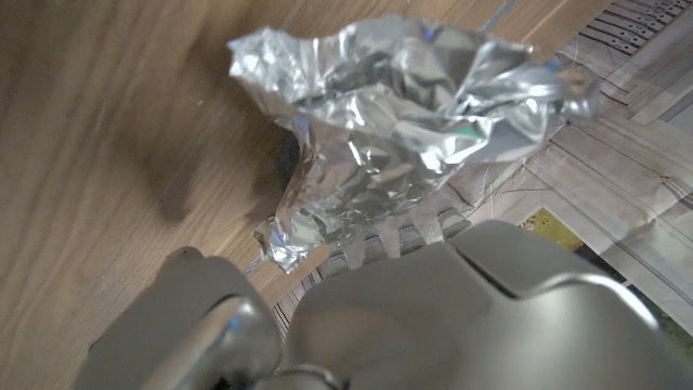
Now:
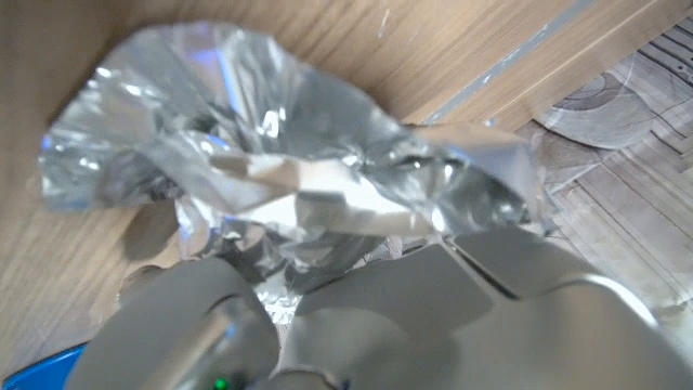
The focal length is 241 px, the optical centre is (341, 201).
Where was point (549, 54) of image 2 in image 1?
[511, 28]
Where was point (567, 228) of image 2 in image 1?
[550, 179]
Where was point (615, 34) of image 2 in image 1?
[557, 14]
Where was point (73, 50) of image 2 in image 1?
out of view
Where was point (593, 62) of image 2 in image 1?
[546, 41]
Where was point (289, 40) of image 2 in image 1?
out of view
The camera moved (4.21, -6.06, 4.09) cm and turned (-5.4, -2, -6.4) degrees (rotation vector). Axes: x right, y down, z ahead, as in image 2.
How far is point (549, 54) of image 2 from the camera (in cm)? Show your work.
Same point in image 1: (511, 28)
Lens distortion: small, but non-square pixels can throw off triangulation
Depth by eye ≈ 18.3 cm
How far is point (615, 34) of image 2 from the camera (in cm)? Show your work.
Same point in image 1: (557, 14)
Lens distortion: small, but non-square pixels can throw off triangulation
Depth by eye ≈ 21.9 cm
